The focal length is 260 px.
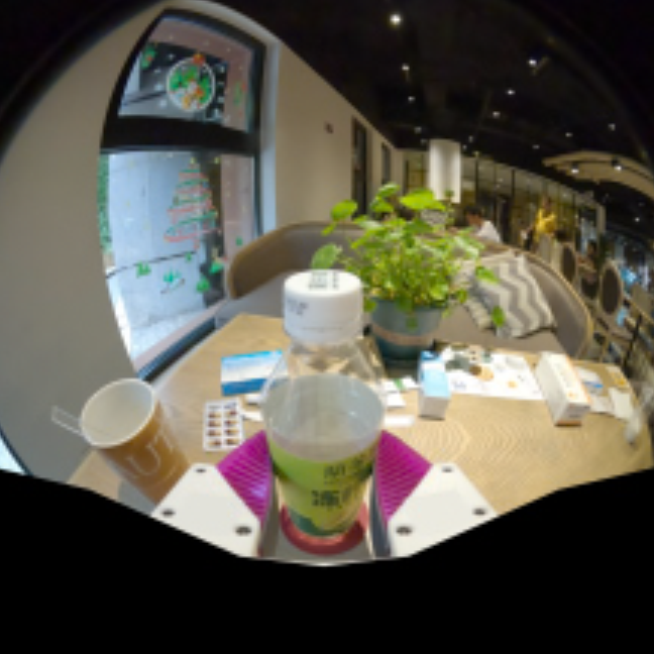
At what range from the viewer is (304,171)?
1.90 meters

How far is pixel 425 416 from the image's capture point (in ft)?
1.13

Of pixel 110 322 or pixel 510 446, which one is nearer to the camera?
pixel 510 446

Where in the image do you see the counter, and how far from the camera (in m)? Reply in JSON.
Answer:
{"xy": [501, 449], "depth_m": 0.271}

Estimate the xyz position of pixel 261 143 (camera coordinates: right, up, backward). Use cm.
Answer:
(-43.5, 122.7, -141.7)

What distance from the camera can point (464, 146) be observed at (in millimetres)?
4002

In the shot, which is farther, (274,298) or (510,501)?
(274,298)

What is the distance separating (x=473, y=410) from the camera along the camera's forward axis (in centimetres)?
34.5

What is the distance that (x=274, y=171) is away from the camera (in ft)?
4.92

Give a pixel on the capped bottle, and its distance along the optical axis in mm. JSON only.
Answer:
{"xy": [322, 413], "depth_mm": 92}

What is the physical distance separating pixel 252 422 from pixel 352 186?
391.4cm

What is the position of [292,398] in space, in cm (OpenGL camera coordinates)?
(-1.3, -2.6, -9.5)

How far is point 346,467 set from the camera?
3.95 inches

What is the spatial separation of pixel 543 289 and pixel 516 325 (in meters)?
0.37

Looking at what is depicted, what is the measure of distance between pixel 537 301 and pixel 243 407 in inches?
52.06

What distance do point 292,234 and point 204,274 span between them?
543mm

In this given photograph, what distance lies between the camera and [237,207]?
1.45 metres

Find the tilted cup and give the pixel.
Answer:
(125, 437)

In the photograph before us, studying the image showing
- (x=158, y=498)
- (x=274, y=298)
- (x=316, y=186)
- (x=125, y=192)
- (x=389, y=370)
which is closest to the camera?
(x=158, y=498)

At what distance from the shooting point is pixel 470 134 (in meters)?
3.44
